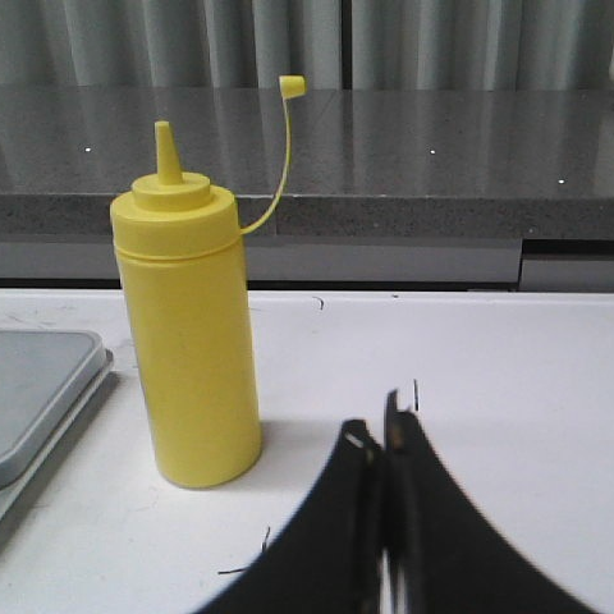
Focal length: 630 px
How far forward is the scale seen at (31,380), measured from the fingertips along where the gripper points?
A) 38 cm
B) 26 cm
Answer: B
How far forward is the bottle seen at (178,233), measured from the fingertips along where the gripper points?
A) 5 cm
B) 10 cm
C) 19 cm
Answer: C
The scale seen at (31,380) right of the gripper?
A) Yes
B) No
Answer: B
Camera view: the bottle seen at (178,233) left or right of the gripper?
A) right
B) left
Answer: B
